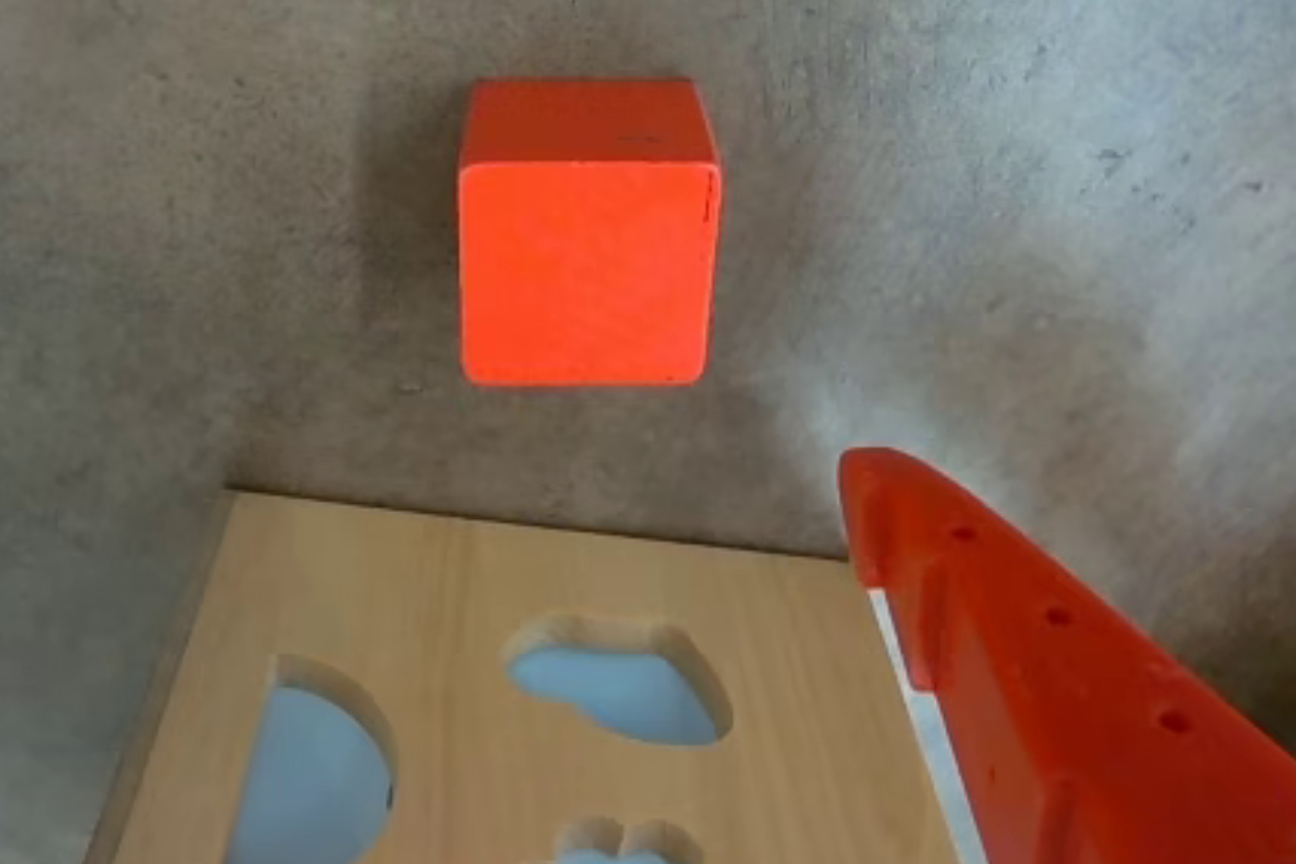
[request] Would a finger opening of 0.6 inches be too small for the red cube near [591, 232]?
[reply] yes
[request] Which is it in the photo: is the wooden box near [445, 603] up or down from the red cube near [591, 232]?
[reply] down
